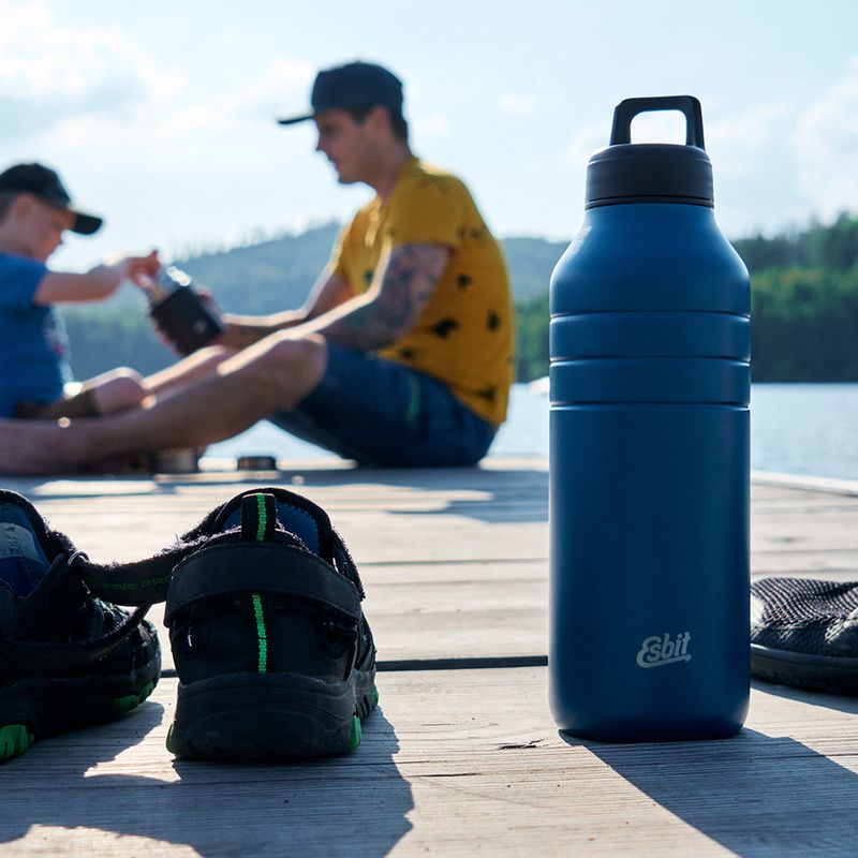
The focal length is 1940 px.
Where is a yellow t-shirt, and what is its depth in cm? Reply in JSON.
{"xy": [458, 295], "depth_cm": 377.3}
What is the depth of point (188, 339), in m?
3.889
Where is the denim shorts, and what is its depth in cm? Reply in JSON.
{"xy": [386, 415], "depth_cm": 369.2}
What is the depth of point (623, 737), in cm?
167.6
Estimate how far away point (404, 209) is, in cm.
369.4
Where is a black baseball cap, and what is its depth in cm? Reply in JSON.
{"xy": [353, 91], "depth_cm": 388.2}
